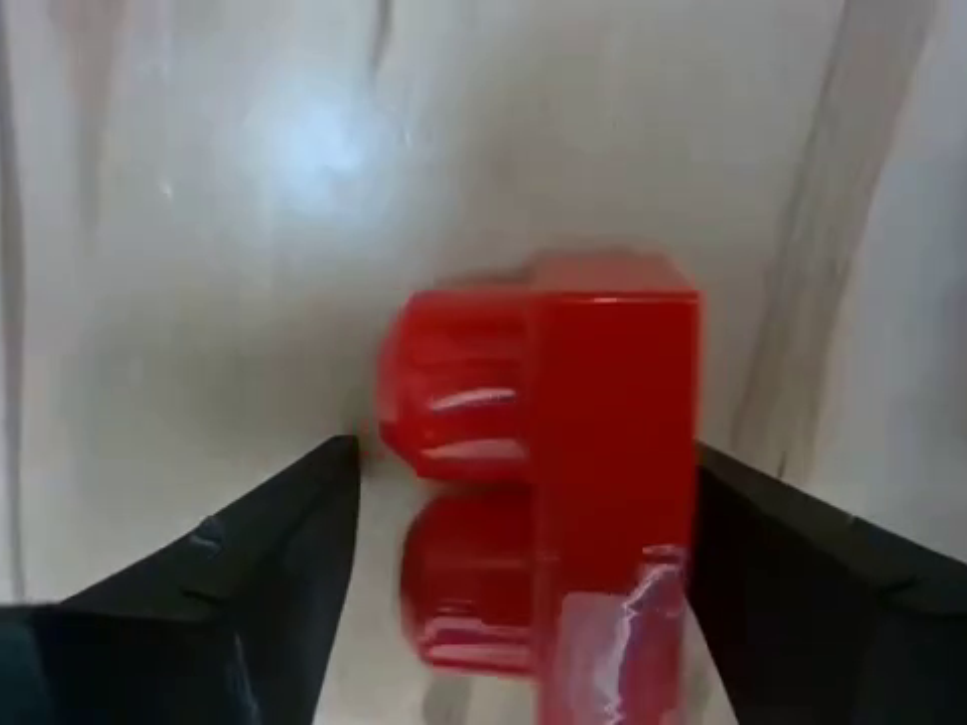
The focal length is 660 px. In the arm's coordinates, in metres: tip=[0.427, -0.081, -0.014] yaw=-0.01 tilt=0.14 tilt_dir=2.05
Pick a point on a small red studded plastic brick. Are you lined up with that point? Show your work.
Small red studded plastic brick: pixel (557, 454)
Going straight down, the gripper lands at: (526, 468)
Error right in the picture ≈ 0.003 m
Error up in the picture ≈ 0.014 m
Picture right, in the arm's axes = (cos(yaw), sin(yaw)) = (cos(-0.01), sin(-0.01)) = (1.000, -0.010)
Picture up, in the arm's axes = (-sin(yaw), cos(yaw)) = (0.010, 1.000)
Move = error right × picture right + error up × picture up = 0.003 × (1.000, -0.010) + 0.014 × (0.010, 1.000) = (0.003, 0.014) m
Goal = tip + move = (0.427, -0.081) + (0.003, 0.014) = (0.430, -0.067) m
Length of the move = √(0.003² + 0.014²) = 0.014 m
Lined up (within 0.02 m)? 0.014 < 0.02, so yes
